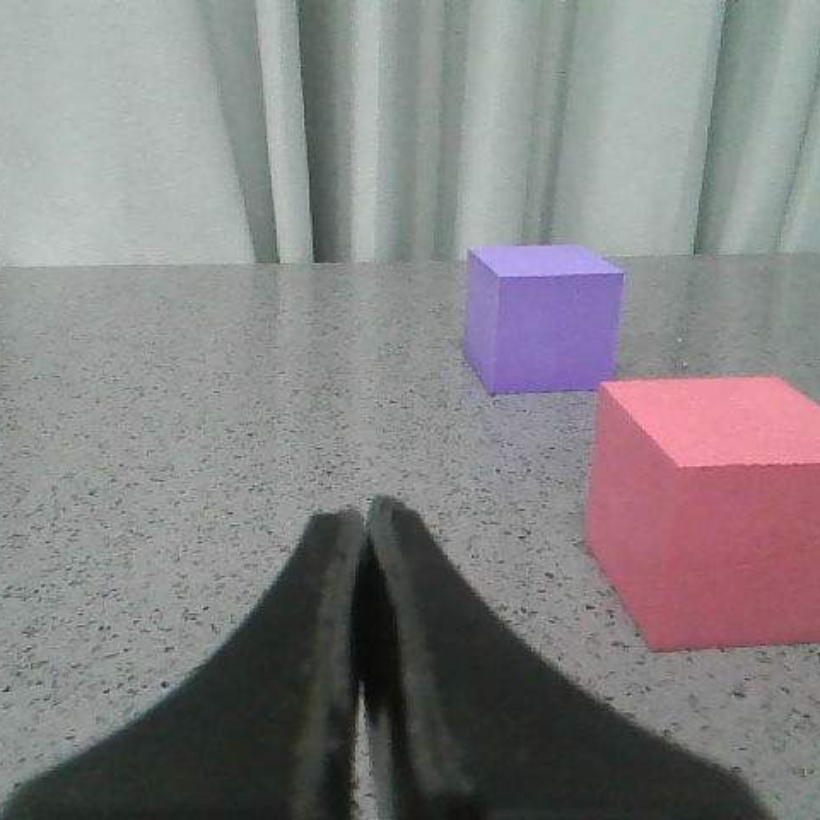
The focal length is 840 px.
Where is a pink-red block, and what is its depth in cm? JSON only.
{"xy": [738, 503], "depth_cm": 22.2}
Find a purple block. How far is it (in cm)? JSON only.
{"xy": [544, 303], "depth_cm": 39.4}
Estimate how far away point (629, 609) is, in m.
0.252
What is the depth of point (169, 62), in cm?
59.4
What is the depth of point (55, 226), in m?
0.632
